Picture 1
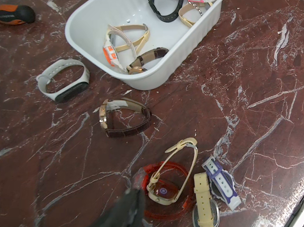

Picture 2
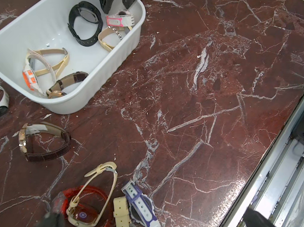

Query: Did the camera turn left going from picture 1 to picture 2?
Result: no
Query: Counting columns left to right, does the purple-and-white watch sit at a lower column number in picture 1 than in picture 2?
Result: no
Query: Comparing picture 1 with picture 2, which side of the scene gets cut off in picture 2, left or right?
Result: left
